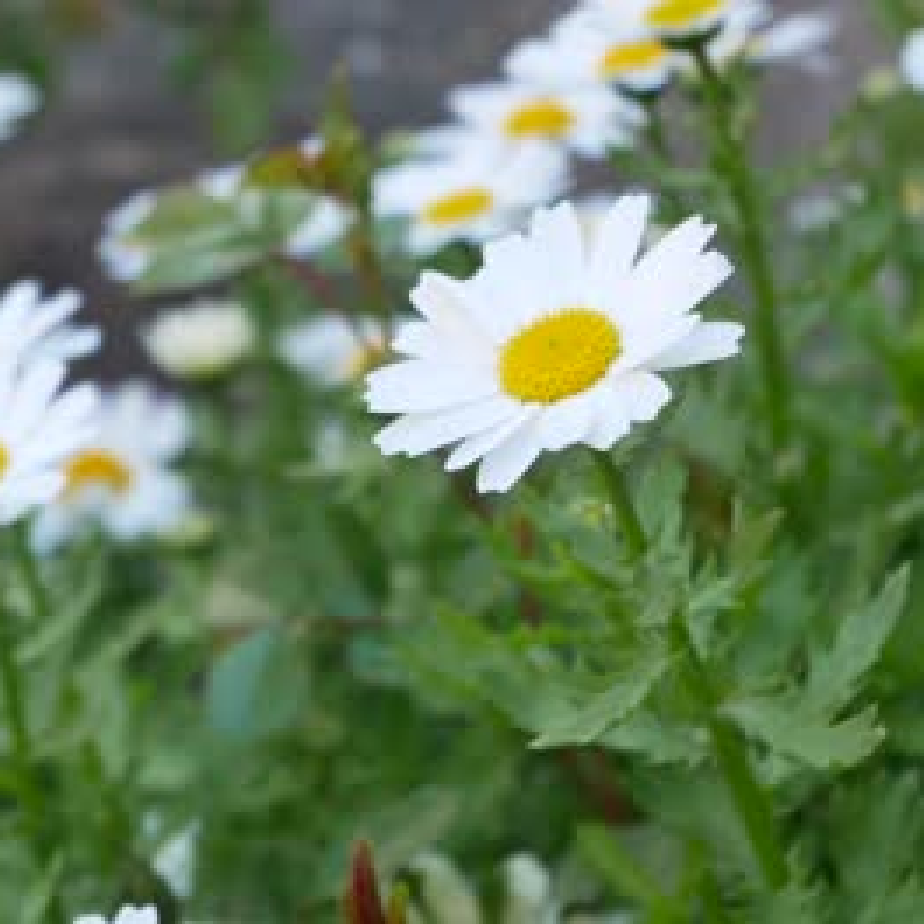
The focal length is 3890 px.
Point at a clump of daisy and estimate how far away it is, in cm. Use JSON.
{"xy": [551, 341], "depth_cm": 46.2}
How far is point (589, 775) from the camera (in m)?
0.593
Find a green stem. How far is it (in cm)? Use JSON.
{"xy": [750, 239], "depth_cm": 56.1}
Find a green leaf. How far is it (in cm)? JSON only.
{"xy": [257, 687], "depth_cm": 60.0}
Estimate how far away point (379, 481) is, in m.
0.632
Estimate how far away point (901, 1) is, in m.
0.646
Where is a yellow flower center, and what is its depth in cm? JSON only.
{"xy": [558, 355], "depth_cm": 45.8}
